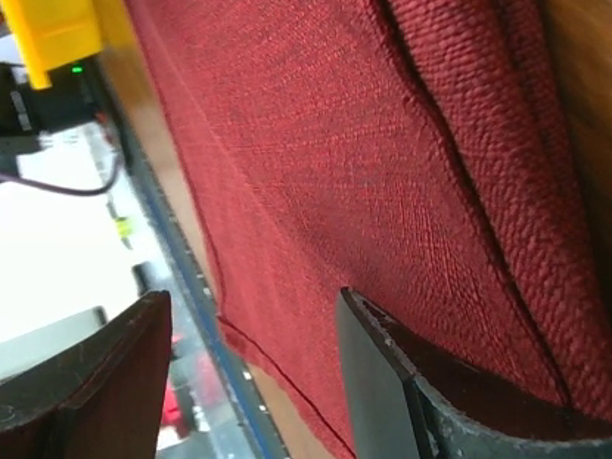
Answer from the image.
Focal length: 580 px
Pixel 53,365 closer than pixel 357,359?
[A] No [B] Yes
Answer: B
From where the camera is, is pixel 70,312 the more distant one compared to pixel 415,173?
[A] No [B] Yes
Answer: B
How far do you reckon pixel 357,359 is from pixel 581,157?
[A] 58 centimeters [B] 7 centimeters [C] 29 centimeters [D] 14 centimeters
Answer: B
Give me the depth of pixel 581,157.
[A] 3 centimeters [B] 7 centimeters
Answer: B
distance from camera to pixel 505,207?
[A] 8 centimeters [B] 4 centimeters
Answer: A
